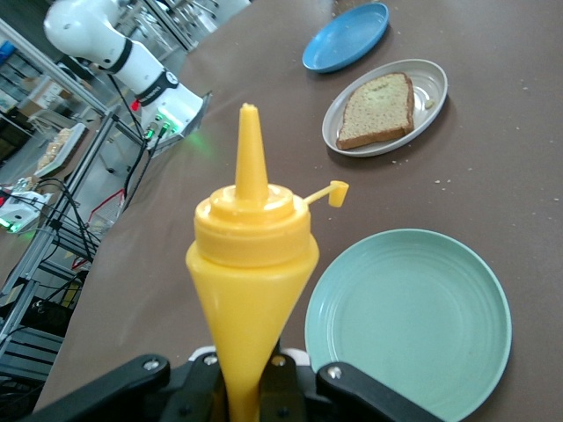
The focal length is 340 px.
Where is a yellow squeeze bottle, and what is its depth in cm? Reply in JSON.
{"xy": [252, 255], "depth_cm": 9.6}
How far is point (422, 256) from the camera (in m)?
0.366
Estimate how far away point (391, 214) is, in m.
0.433
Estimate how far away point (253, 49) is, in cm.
106.2
